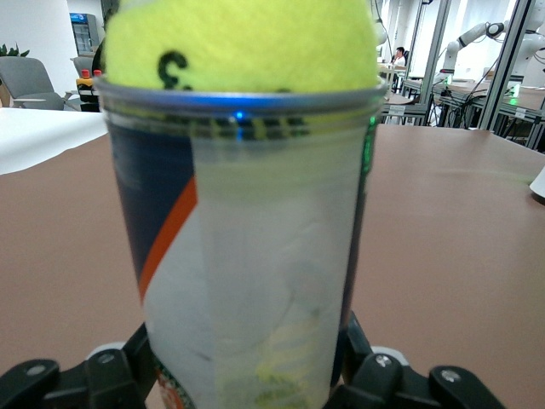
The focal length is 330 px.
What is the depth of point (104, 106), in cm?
7.6
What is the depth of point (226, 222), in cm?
7.5
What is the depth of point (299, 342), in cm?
9.3
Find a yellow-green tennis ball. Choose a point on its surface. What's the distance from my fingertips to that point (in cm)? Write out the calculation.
Where the fingertips would meet: at (254, 333), depth ≈ 16.4 cm
Yellow-green tennis ball: at (243, 46), depth ≈ 6.3 cm
Forward = object depth − fingertip depth = 6.3 − 16.4 = -10.1 cm
Right of the fingertips ≈ 0.4 cm
Down from the fingertips ≈ -9.3 cm
Total distance = √(forward² + right² + down²) = √((-10.1)² + 0.4² + (-9.3)²) = 13.7 cm
